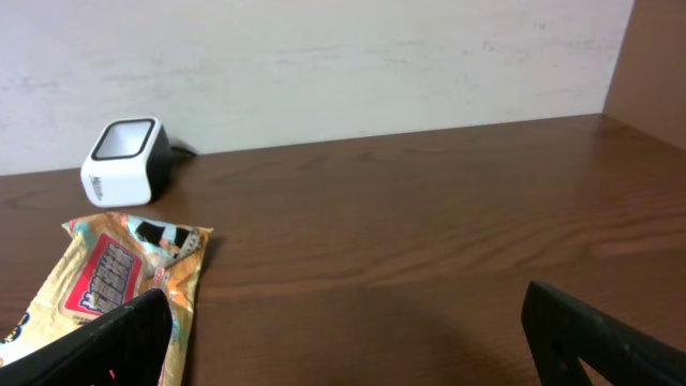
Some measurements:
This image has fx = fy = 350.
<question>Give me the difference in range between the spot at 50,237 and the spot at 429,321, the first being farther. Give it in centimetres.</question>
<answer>13.8 cm</answer>
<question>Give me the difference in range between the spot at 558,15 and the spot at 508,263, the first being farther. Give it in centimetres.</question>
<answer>22.4 cm</answer>
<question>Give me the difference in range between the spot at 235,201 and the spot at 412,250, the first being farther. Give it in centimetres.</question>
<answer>10.8 cm</answer>
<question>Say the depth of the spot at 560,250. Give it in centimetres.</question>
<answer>33.9 cm</answer>
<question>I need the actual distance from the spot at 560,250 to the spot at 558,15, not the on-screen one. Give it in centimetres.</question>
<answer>42.4 cm</answer>
